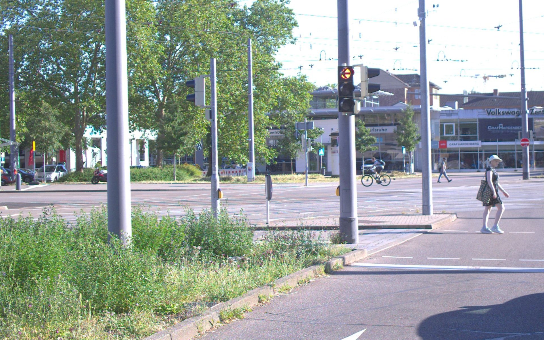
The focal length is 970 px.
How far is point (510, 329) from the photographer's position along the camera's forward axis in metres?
8.71

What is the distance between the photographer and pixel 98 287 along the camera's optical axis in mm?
8809

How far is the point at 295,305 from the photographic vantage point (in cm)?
998

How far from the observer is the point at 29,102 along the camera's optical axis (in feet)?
236

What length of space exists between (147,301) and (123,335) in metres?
1.03

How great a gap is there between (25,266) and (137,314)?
1.96 m

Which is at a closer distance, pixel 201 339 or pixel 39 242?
pixel 201 339

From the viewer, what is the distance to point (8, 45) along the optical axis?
75.3m

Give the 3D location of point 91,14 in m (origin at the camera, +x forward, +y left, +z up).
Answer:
(71.71, 13.22, 11.16)

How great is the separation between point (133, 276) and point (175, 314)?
0.52 metres

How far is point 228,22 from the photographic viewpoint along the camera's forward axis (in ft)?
261

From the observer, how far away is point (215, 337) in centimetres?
821

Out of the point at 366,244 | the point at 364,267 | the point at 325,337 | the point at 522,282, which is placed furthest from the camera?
the point at 366,244

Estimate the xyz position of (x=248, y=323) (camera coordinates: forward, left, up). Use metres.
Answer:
(8.96, 0.20, -1.44)

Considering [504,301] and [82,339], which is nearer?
[82,339]

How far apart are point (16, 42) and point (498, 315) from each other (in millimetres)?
68374

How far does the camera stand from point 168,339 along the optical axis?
7511 mm

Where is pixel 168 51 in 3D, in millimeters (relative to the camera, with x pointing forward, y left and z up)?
(74186, 7774, 8689)

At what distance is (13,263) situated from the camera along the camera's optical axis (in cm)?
876

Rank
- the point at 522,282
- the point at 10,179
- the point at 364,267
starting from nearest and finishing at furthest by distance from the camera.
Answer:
the point at 522,282 → the point at 364,267 → the point at 10,179

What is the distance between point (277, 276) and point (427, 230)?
33.0 ft

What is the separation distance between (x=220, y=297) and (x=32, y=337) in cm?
275

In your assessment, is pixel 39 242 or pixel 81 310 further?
pixel 39 242
